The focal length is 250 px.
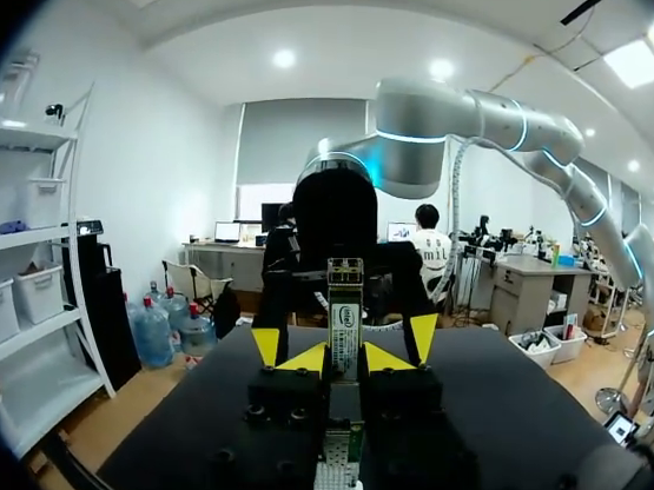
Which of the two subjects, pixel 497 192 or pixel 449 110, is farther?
pixel 497 192

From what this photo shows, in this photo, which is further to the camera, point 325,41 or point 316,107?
point 316,107

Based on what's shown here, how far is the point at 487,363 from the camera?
38.5 centimetres

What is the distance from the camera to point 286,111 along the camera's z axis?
2.87m

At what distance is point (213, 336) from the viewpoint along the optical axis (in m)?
1.40

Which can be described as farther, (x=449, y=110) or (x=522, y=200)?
(x=522, y=200)

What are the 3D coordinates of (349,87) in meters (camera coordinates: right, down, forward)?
(0.231, -1.850, 2.484)

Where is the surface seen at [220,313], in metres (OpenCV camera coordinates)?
(-0.960, 0.609, 2.024)

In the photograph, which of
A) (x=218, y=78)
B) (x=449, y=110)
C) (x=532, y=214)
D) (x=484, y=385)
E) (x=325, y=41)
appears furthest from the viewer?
(x=532, y=214)

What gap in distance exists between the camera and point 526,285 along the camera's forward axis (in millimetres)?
1378

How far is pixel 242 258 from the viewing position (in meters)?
3.11

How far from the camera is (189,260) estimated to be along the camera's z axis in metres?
2.51

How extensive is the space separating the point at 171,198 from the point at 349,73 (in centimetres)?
223.3

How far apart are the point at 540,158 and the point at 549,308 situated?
1.90 m

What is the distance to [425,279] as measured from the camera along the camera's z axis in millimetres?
1761

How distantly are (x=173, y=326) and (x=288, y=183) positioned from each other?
2099 millimetres

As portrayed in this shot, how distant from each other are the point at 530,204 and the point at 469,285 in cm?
173.4

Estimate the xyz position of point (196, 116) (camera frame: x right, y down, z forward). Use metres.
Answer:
(-1.545, -1.499, 2.316)

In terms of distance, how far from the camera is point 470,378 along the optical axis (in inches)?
13.67

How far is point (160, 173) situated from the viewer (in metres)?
1.93

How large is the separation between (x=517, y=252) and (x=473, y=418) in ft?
9.25

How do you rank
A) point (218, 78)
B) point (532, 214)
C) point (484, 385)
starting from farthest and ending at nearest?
point (532, 214) > point (218, 78) > point (484, 385)

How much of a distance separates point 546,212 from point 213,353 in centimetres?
365.3
